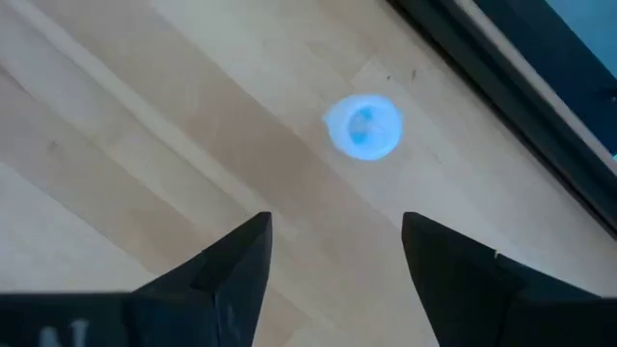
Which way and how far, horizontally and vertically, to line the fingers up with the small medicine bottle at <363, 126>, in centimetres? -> right by 1.6 centimetres, up by 2.4 centimetres
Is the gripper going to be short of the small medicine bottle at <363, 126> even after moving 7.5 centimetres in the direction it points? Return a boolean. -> false
